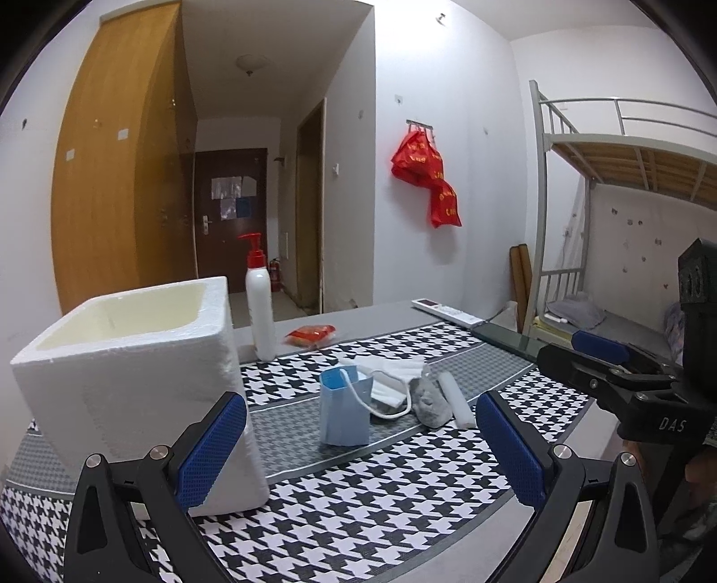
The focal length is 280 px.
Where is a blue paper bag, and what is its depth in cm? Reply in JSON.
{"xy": [343, 415], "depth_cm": 22.7}
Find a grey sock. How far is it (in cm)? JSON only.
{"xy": [431, 399], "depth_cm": 28.3}
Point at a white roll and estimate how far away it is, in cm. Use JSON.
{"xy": [457, 399], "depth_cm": 31.0}
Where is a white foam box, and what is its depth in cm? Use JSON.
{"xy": [134, 381], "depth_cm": 11.4}
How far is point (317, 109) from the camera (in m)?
1.892
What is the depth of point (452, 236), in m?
1.711
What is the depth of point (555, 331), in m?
1.229
